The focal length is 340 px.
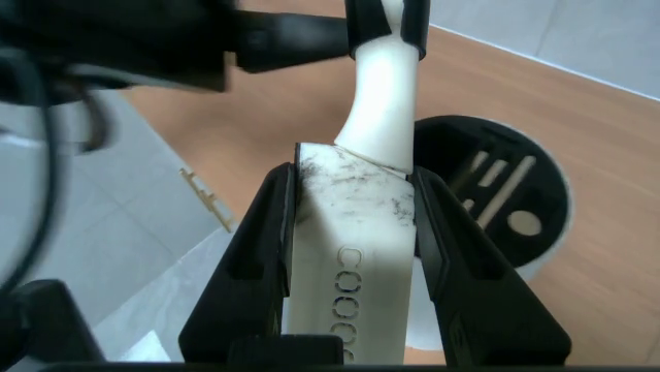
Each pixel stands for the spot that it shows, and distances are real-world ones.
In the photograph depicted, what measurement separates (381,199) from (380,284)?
0.100ft

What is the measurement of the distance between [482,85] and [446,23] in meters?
0.193

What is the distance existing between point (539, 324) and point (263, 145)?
585mm

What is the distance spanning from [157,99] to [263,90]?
255mm

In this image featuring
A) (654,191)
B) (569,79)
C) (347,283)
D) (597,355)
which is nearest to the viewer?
(347,283)

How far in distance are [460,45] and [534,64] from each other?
0.153 m

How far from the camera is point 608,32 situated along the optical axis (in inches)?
21.17

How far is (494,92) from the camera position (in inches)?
24.38

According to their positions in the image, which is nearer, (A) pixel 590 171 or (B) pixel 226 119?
(A) pixel 590 171

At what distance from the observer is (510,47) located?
664 mm

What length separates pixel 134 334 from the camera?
1533mm

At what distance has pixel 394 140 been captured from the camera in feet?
0.406

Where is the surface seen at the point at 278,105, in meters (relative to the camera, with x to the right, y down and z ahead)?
(-0.098, -0.160, 0.692)

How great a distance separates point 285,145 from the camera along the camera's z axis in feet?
2.017

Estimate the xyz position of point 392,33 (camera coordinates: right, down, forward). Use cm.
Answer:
(2.4, -5.5, 12.4)

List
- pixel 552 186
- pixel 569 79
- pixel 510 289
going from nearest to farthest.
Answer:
pixel 510 289 < pixel 552 186 < pixel 569 79

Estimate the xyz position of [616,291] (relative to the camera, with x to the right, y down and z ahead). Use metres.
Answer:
(0.336, 0.125, 0.389)

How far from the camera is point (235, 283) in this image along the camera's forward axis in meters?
0.080

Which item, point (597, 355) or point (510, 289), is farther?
point (597, 355)

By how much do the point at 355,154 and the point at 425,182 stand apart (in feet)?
0.088

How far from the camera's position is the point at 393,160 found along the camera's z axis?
0.406ft

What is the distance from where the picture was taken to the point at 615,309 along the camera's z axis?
0.378m

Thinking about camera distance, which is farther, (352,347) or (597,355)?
(597,355)
